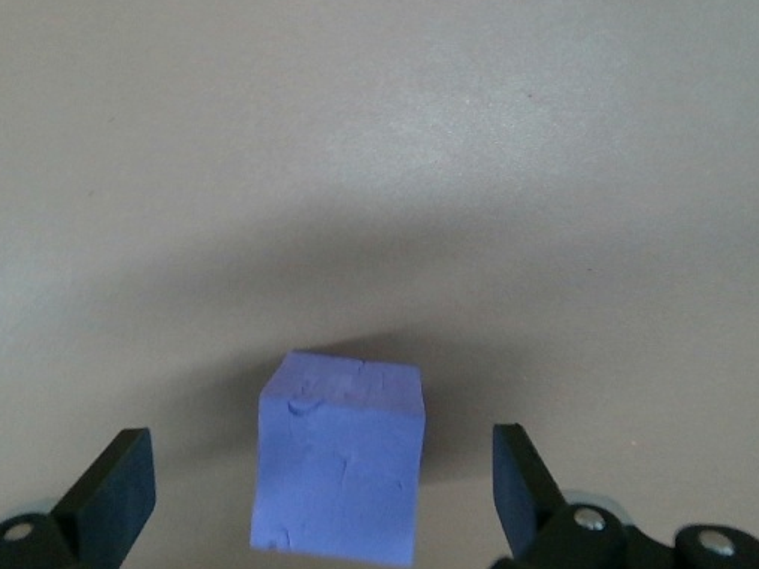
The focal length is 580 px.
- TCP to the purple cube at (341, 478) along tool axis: 0.053 m
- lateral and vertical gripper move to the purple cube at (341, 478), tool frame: 0.003 m right; 0.046 m down
